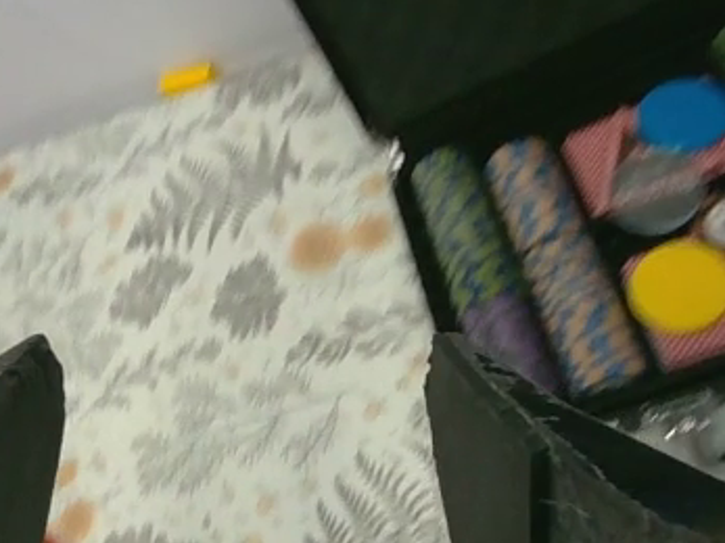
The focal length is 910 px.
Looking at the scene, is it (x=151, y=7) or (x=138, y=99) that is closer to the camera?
(x=151, y=7)

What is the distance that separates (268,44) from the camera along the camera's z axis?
731 millimetres

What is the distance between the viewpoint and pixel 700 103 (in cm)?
53.9

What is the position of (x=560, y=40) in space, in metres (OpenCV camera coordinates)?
(0.119, -0.142, 0.567)

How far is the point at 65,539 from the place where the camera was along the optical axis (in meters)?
0.602

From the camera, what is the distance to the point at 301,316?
0.609 metres

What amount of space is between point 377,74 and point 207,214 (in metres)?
0.190

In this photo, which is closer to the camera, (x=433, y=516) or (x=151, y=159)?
(x=433, y=516)

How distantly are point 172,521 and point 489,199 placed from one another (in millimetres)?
286

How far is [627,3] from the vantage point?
55.7 cm

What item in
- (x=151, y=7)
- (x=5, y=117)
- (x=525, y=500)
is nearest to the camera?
(x=525, y=500)

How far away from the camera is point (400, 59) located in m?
0.565

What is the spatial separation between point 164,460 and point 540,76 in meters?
0.348

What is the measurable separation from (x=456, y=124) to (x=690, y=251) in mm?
161

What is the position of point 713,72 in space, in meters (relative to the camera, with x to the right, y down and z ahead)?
(0.200, -0.116, 0.545)

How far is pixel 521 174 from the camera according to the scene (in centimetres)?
53.7

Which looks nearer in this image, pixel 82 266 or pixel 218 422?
pixel 218 422

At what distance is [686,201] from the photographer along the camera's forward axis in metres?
0.516

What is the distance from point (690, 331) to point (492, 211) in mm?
127

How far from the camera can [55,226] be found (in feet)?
2.448

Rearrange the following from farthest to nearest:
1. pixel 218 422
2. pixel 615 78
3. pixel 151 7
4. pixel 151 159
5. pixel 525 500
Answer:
pixel 151 159, pixel 151 7, pixel 218 422, pixel 615 78, pixel 525 500

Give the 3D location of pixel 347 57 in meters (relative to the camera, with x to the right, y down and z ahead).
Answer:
(-0.011, -0.133, 0.560)

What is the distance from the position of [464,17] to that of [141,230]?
0.306m
